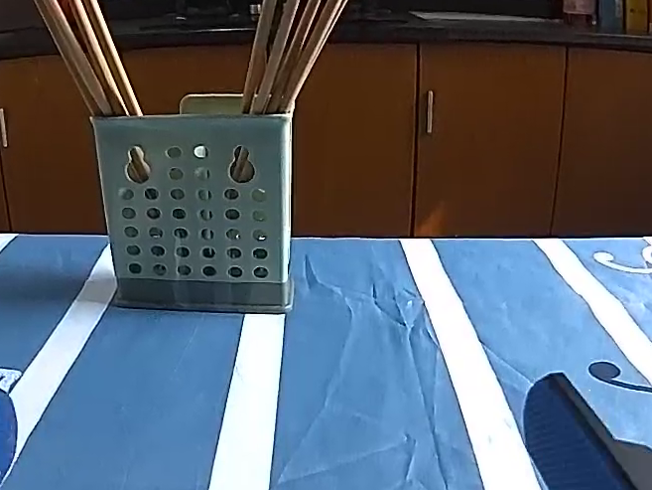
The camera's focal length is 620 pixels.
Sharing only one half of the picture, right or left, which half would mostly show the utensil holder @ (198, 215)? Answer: left
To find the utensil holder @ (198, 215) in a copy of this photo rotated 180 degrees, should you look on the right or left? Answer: right
